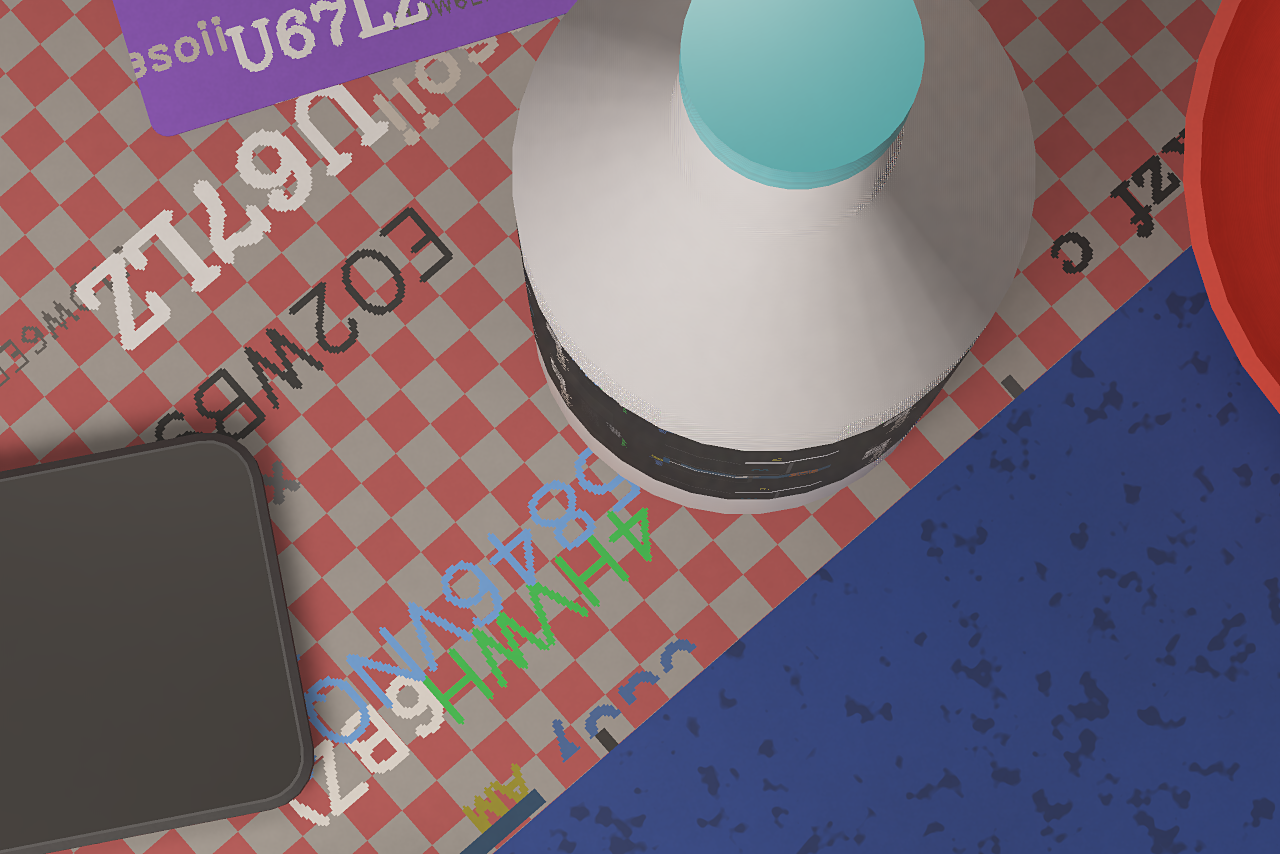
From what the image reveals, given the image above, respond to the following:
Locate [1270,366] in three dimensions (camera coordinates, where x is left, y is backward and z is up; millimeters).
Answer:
(-110, -907, 11)

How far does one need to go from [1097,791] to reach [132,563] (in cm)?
17.7

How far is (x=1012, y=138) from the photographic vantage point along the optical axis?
2.448 ft

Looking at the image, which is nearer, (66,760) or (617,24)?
(617,24)

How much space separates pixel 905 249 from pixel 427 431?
23.3 cm

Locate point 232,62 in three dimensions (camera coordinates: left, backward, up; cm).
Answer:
(7.4, -94.2, 6.6)

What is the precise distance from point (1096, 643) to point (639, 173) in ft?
0.814

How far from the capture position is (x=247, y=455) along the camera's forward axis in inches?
36.63

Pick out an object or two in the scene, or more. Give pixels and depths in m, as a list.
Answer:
- bottle (765, 231): 0.697 m

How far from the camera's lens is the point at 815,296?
2.353ft

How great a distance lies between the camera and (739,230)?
0.702 m

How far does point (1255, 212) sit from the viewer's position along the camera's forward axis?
926 mm

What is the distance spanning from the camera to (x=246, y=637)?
3.041ft

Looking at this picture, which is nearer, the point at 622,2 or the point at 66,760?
the point at 622,2

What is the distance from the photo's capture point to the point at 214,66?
3.092 feet

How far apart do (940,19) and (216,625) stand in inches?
9.48

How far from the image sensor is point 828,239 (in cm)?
70.4
